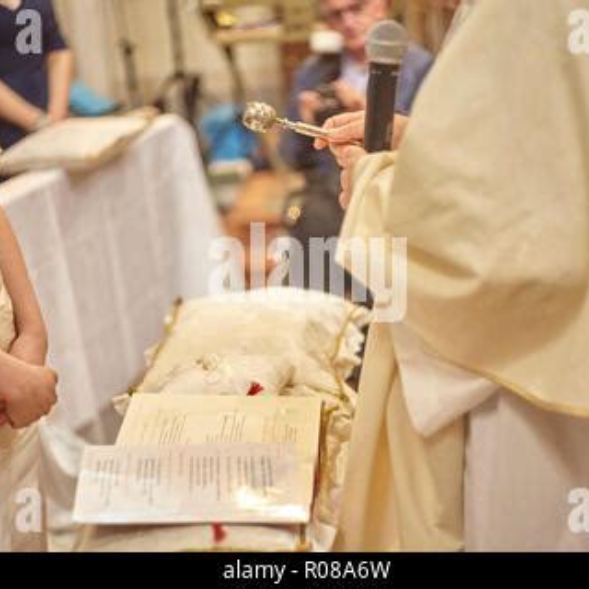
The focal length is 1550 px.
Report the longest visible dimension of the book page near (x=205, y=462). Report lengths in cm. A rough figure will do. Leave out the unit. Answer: 29
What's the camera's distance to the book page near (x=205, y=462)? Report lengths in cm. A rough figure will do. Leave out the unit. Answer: 188
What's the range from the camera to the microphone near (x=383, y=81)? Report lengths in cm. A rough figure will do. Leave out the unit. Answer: 188
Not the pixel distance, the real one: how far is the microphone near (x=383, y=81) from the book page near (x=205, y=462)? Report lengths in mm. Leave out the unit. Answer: 511
